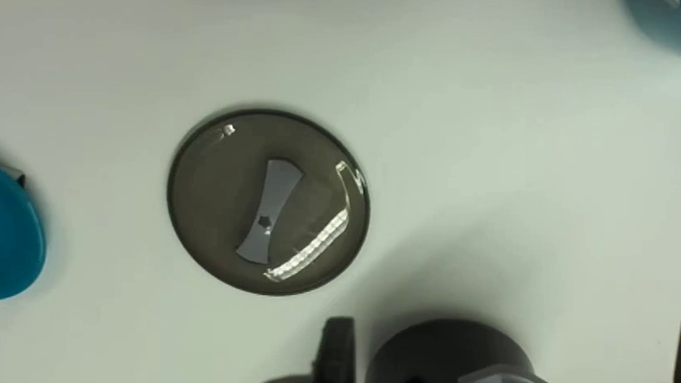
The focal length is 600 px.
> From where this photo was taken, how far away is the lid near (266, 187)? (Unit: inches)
Around 13.0 inches
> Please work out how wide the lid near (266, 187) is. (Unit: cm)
Around 11.2 centimeters
